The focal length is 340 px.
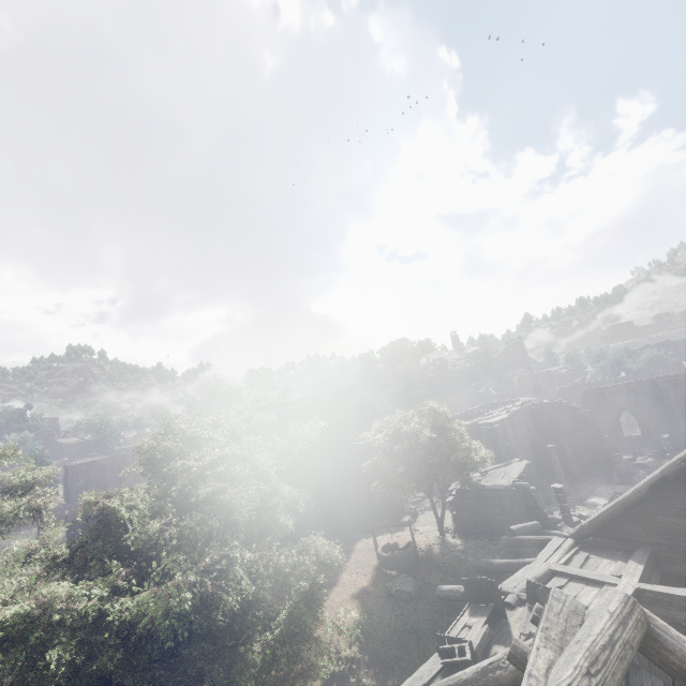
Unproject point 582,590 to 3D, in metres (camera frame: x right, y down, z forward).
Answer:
(6.83, 7.04, 9.77)

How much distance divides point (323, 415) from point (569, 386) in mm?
70683

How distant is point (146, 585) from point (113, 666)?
1212 millimetres

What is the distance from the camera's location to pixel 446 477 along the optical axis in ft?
60.0

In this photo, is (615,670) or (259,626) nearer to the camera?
(615,670)

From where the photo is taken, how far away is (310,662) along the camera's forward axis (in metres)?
6.91

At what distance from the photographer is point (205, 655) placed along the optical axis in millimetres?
6965

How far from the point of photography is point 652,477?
10781mm

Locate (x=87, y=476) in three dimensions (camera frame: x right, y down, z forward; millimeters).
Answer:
(-31466, 16426, 42219)

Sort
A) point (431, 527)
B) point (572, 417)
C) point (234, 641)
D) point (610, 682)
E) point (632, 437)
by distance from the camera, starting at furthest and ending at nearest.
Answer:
1. point (632, 437)
2. point (572, 417)
3. point (431, 527)
4. point (234, 641)
5. point (610, 682)

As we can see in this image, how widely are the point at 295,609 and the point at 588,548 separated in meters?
10.8

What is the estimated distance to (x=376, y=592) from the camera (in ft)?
48.7

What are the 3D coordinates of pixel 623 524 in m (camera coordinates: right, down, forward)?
(9.42, 6.11, 11.53)

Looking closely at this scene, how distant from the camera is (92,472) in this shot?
42656 millimetres

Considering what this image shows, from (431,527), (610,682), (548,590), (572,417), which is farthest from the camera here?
(572,417)

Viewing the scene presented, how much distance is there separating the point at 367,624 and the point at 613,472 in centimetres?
2746

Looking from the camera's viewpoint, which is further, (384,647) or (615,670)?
(384,647)

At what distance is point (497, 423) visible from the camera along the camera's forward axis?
29453 millimetres

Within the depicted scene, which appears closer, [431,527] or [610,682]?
[610,682]

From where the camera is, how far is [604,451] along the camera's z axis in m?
31.2

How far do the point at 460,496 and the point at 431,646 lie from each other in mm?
9781

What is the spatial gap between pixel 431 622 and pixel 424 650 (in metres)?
1.44

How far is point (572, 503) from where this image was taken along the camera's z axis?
82.6ft
